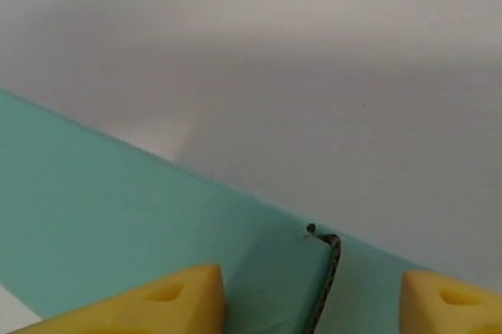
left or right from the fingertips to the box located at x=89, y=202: left
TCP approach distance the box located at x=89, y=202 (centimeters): 3.7
